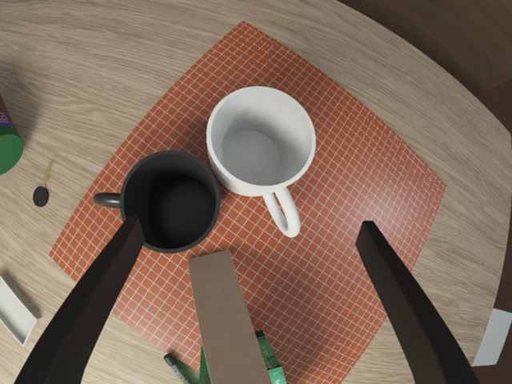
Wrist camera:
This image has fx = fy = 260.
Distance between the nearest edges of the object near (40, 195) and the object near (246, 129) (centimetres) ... 18.7 centimetres
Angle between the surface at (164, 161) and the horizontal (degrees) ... 90°
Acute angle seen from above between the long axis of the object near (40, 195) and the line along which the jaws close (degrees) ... 84°
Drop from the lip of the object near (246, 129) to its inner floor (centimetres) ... 7.7 centimetres
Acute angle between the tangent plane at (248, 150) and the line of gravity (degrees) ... 90°
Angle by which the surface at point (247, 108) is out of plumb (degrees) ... 3°
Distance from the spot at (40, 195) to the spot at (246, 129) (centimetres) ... 24.7 centimetres
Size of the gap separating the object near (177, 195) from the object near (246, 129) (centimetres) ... 0.6 centimetres
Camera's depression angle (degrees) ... 78°
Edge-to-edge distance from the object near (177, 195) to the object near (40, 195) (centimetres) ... 9.5 centimetres
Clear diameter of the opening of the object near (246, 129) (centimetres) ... 7.8 centimetres
